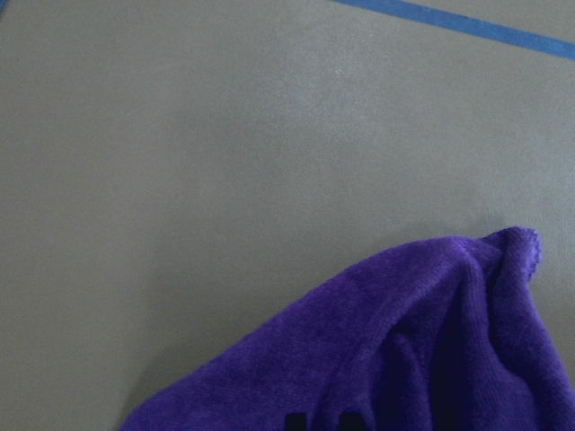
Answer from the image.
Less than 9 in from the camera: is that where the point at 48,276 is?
Yes.
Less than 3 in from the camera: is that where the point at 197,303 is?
No.
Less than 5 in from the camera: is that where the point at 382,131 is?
No.
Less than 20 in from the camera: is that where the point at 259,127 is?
Yes.
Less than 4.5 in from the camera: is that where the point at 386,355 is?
No.
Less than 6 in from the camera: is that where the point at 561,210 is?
No.
